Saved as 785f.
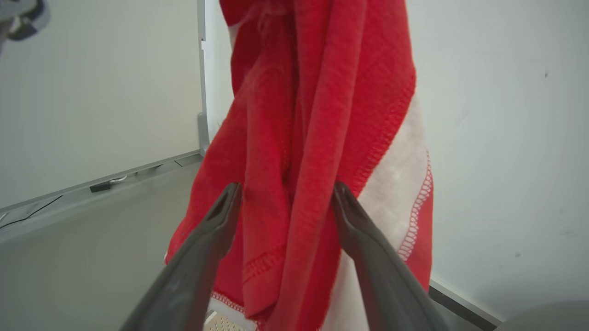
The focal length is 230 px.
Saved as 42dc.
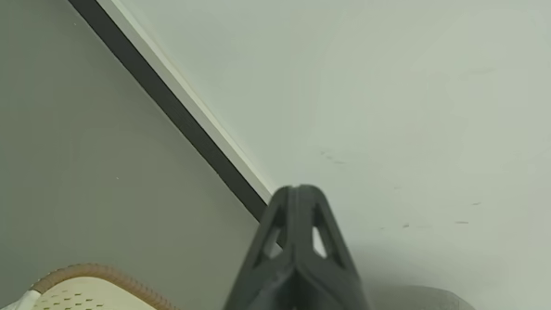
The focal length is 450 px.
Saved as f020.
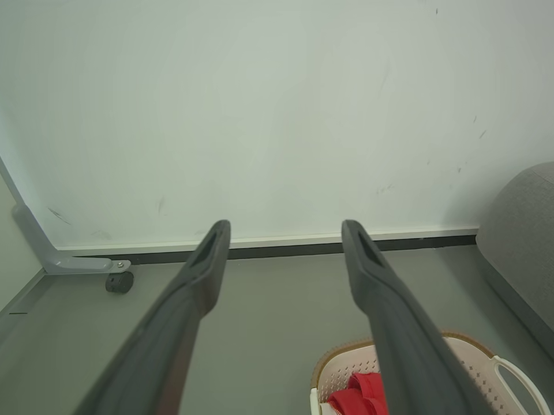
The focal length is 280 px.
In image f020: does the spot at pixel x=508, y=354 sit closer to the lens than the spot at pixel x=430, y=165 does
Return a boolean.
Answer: true
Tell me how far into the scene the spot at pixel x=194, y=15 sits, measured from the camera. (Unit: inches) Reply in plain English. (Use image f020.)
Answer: The depth is 20.0 inches.
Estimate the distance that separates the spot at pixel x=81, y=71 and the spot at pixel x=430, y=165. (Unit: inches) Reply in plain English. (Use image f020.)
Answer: roughly 31.0 inches
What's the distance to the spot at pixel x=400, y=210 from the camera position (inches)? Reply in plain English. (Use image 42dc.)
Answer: About 30.4 inches.
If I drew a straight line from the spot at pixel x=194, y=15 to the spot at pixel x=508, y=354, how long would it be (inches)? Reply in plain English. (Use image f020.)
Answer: About 35.8 inches apart.
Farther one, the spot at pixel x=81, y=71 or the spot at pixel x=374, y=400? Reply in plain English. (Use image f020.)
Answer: The spot at pixel x=81, y=71 lies farther out.
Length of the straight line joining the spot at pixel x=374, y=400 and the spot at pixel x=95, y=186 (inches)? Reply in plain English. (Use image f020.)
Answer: Looks like 28.1 inches.
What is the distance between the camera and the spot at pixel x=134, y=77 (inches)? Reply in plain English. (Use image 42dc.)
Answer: 28.6 inches from the camera.
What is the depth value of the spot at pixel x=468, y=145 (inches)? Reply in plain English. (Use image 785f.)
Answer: 17.6 inches, roughly.
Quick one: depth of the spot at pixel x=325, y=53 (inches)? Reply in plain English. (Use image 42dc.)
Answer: Somewhere near 25.4 inches.
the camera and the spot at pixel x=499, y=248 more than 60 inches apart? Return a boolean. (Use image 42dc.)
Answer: false
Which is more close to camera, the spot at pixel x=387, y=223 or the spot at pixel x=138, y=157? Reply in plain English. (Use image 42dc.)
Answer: It looks like the spot at pixel x=138, y=157 is nearer.
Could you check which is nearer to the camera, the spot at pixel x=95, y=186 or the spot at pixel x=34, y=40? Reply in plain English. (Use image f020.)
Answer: The spot at pixel x=34, y=40 is the nearer one.
